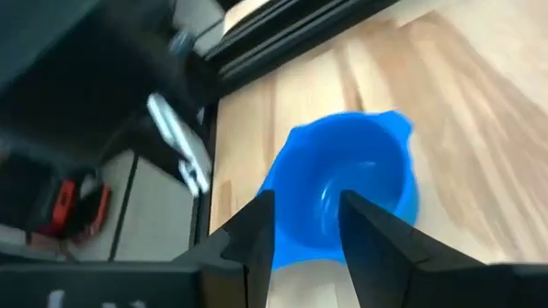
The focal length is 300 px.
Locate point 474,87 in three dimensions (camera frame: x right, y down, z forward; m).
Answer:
(0.119, -0.039, 0.173)

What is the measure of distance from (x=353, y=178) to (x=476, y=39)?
11.9cm

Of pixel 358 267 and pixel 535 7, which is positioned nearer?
pixel 358 267

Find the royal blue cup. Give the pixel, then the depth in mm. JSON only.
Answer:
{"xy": [345, 183], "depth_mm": 189}

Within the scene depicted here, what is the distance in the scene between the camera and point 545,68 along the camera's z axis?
0.513 ft

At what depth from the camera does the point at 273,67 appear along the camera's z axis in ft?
0.964

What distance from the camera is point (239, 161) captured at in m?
0.258

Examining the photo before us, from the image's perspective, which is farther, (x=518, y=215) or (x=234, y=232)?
(x=518, y=215)

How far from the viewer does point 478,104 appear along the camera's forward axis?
0.550ft

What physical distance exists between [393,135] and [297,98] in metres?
0.128

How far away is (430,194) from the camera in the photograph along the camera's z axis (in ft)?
0.522

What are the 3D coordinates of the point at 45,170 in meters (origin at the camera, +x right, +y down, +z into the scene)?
(-1.568, 0.113, 2.052)

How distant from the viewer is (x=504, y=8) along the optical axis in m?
0.186

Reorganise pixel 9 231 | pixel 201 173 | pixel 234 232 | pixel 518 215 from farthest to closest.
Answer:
pixel 9 231
pixel 201 173
pixel 518 215
pixel 234 232

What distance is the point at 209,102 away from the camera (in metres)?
0.326

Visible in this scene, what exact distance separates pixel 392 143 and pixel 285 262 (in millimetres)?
77

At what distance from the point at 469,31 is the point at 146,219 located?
185.1 cm

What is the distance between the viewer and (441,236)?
0.482 ft
